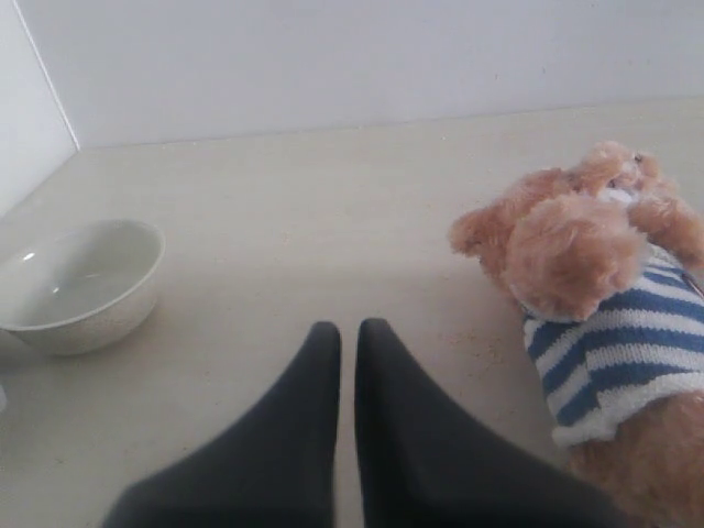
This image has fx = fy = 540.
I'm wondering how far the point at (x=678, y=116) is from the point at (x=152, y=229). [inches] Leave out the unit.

21.9

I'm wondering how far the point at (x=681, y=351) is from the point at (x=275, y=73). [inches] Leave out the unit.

21.5

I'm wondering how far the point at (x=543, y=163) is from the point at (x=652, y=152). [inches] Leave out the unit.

4.1

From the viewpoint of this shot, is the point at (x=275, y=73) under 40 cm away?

Nope.

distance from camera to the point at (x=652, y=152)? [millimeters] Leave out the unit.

539

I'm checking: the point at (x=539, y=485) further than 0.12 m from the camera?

Nope.

